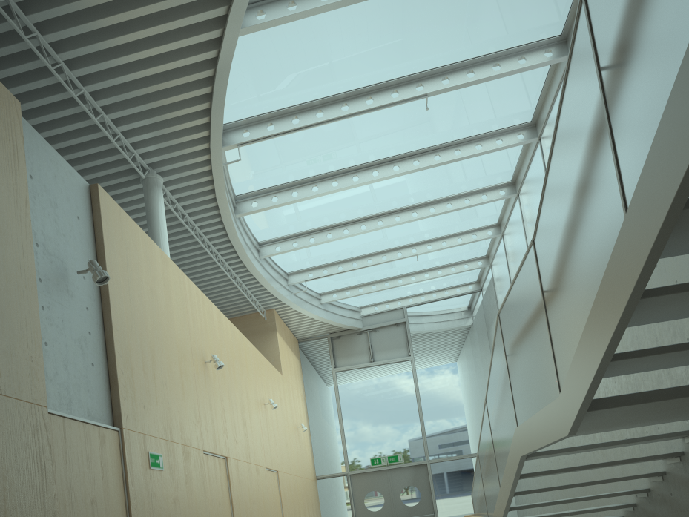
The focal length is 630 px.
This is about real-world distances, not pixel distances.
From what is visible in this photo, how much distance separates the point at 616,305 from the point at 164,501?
4.21 metres

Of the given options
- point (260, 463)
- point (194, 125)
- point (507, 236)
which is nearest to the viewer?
point (194, 125)

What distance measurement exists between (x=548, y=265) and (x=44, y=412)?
125 inches

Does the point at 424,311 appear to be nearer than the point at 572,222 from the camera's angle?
No

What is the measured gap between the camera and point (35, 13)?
219 inches

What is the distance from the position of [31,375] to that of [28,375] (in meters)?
0.03

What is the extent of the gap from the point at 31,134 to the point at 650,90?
407 cm

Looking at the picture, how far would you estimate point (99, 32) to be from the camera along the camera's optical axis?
5.97 m

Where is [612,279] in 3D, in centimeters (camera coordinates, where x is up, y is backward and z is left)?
(-9, -275, -113)

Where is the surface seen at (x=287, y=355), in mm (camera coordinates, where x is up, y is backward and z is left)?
(-2078, -13898, 1261)

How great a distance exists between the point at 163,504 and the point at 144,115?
3.89 m

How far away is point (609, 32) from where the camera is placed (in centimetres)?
273

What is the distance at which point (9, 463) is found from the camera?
3325 millimetres

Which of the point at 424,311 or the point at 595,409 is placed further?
the point at 424,311

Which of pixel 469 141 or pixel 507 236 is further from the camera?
pixel 507 236

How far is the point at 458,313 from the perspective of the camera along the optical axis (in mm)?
15960

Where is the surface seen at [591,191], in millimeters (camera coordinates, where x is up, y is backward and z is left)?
(283, -3014, -1101)

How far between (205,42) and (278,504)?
6878mm

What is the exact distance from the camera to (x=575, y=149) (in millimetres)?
3210

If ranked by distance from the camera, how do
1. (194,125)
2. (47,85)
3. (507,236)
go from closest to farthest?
(47,85) → (194,125) → (507,236)

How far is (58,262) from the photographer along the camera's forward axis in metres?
4.72

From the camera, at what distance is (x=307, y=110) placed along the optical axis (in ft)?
27.2

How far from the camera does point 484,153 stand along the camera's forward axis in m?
9.81
